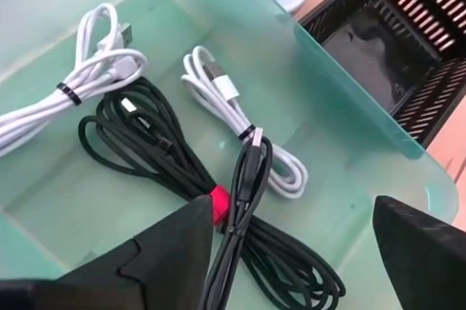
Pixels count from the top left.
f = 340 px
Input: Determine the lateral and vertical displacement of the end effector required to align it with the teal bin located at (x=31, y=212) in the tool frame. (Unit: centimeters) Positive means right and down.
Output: [-14.2, 4.2]
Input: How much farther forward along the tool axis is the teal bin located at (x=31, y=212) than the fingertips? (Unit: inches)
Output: 2.8
